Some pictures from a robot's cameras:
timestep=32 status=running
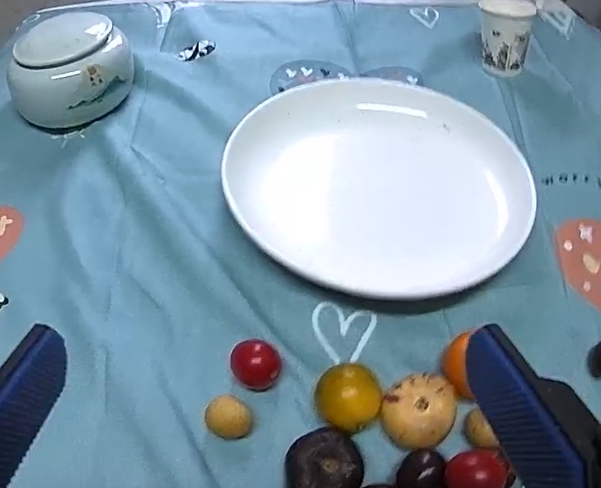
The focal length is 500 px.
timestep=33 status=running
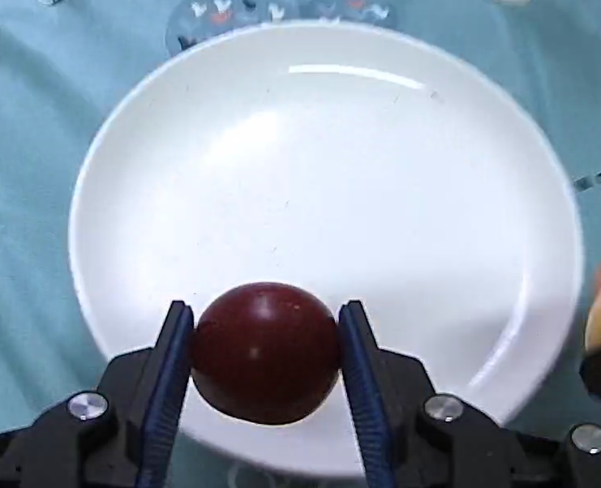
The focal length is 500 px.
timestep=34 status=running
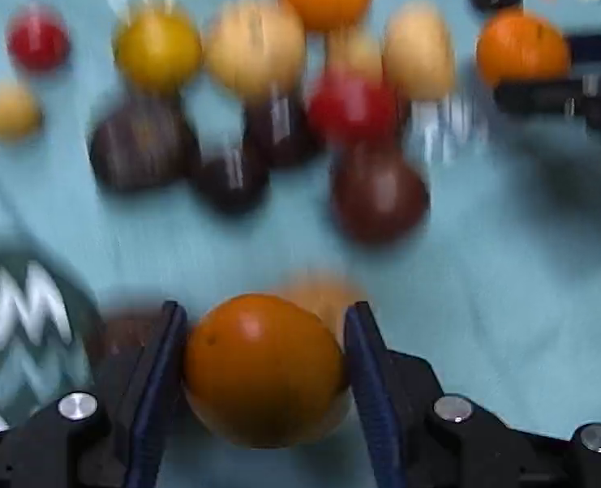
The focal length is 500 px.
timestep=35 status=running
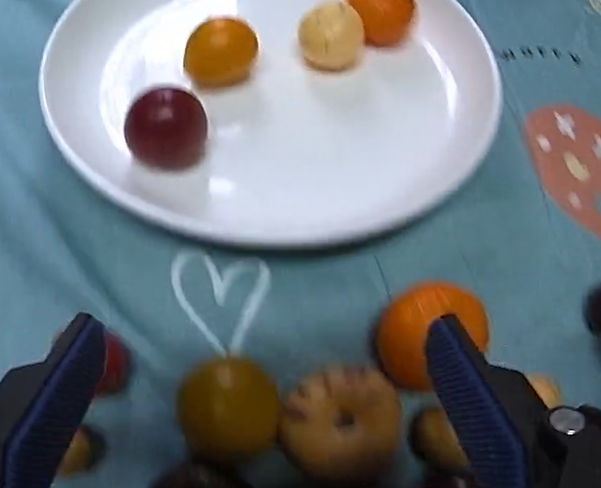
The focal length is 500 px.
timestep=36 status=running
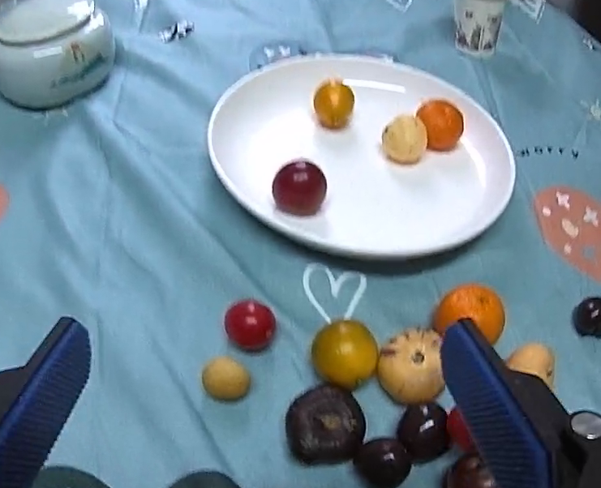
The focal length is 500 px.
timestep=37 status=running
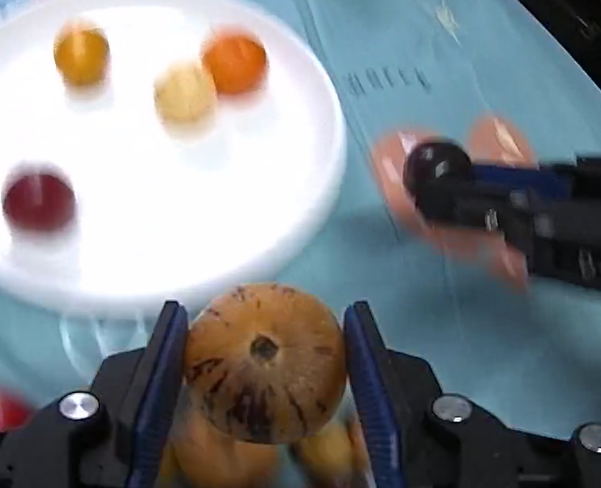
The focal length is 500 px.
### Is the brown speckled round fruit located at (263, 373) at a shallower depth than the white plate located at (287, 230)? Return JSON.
{"result": true}

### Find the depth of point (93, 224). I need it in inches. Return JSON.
{"result_in": 9.7}

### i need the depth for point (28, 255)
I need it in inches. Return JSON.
{"result_in": 8.8}

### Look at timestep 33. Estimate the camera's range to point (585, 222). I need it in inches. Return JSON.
{"result_in": 10.5}

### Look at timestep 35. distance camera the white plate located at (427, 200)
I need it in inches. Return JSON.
{"result_in": 8.0}

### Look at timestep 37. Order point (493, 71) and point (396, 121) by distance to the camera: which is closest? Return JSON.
{"result": "point (396, 121)"}

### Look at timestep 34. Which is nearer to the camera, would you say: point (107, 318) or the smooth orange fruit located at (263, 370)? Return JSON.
{"result": "smooth orange fruit located at (263, 370)"}

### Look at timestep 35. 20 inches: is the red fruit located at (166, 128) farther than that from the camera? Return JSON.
{"result": false}

